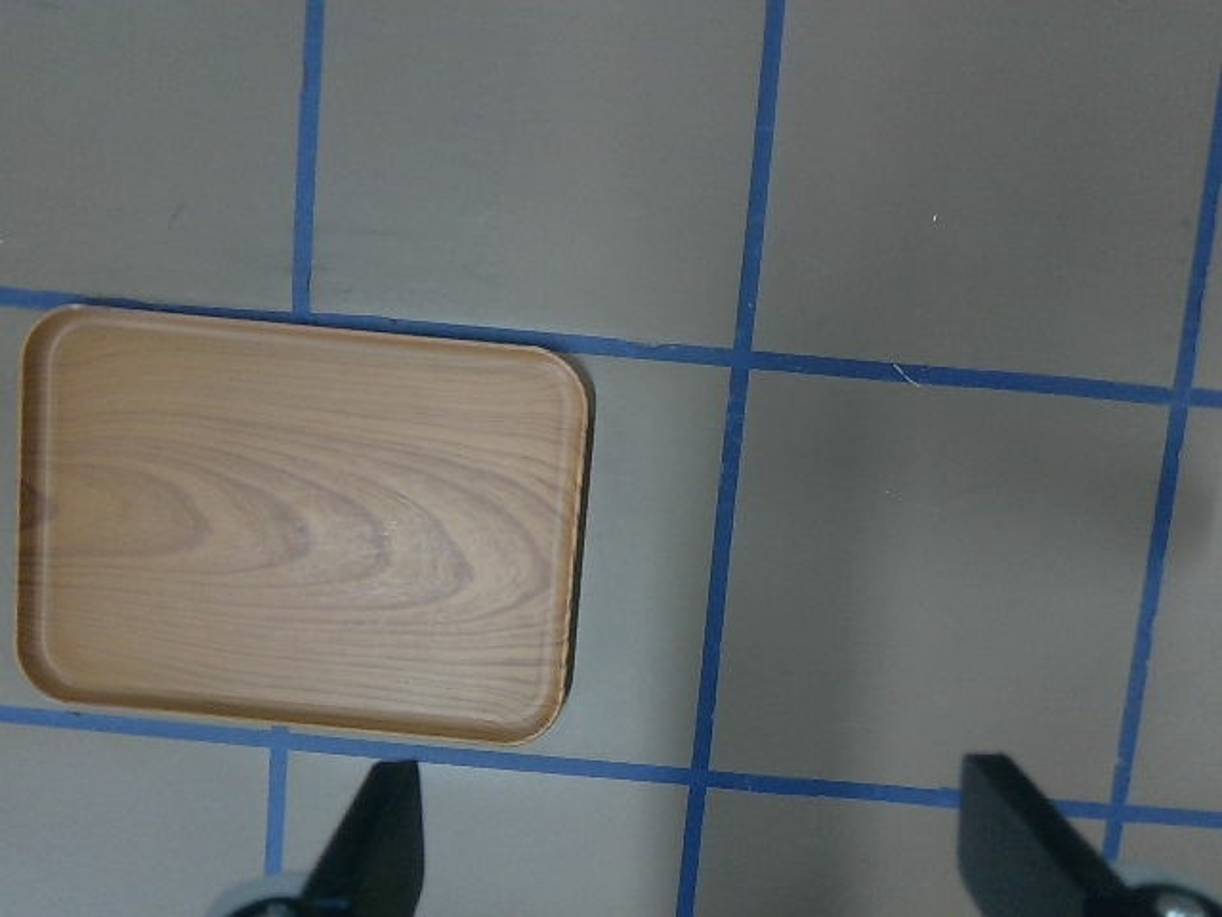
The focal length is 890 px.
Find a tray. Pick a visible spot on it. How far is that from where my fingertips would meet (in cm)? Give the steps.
Where the fingertips would meet: pixel (684, 779), depth ≈ 16.0 cm
Tray: pixel (291, 524), depth ≈ 49.7 cm
Forward = object depth - fingertip depth = 49.7 - 16.0 = 33.7 cm
Right of the fingertips ≈ -19.5 cm
Down from the fingertips ≈ -2.2 cm
Total distance = sqrt(forward^2 + right^2 + down^2) = sqrt(33.7^2 + (-19.5)^2 + (-2.2)^2) = 39.0 cm
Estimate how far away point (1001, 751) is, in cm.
50.8
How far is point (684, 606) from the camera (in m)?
0.502
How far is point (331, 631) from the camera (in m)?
0.503
